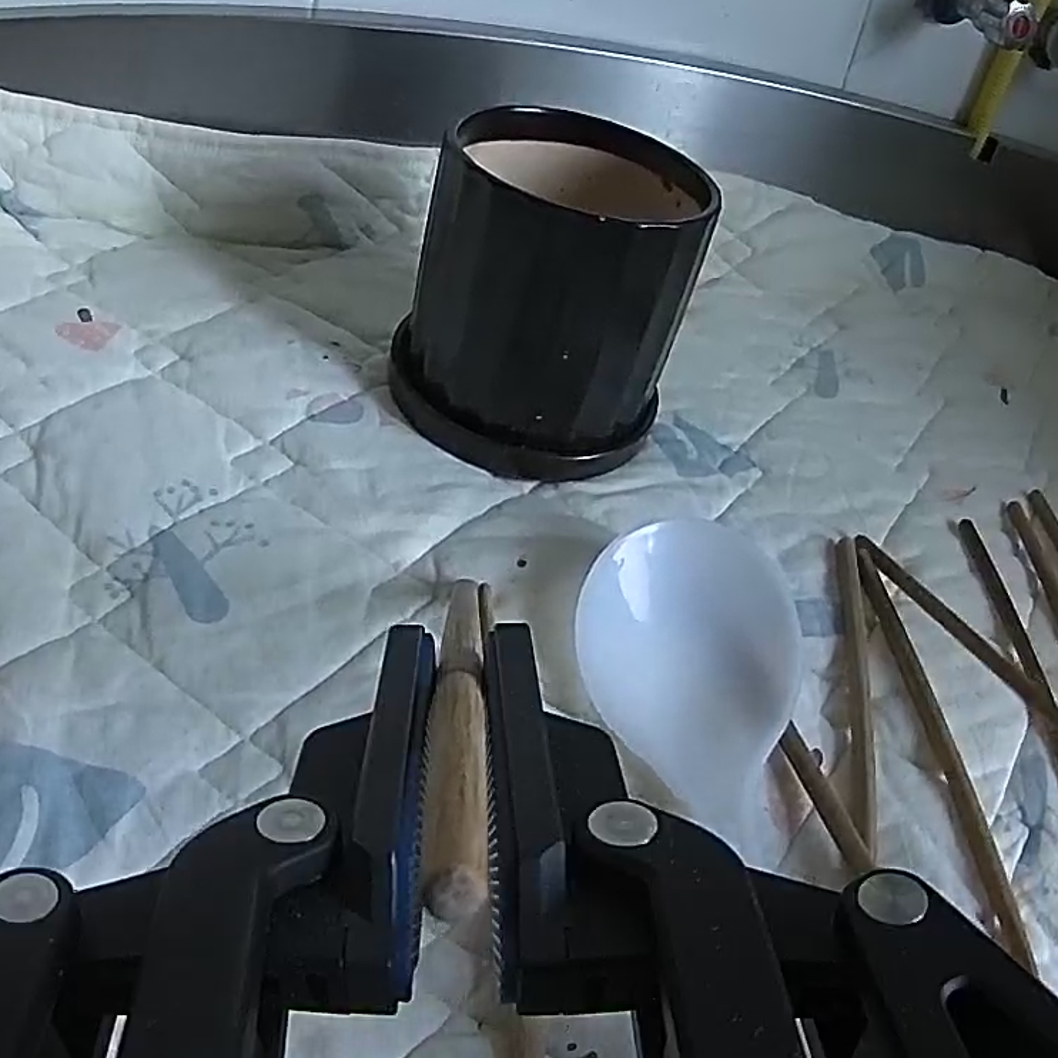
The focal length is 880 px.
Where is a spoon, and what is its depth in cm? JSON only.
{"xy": [687, 658], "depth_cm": 26.9}
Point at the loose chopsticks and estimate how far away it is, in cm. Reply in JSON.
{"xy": [1021, 670], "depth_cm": 28.9}
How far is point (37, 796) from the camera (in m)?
0.198
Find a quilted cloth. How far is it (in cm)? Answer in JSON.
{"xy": [39, 458], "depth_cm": 29.2}
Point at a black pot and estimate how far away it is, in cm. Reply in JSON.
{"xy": [552, 301], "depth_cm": 29.5}
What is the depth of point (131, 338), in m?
0.354
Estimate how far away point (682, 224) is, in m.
0.281
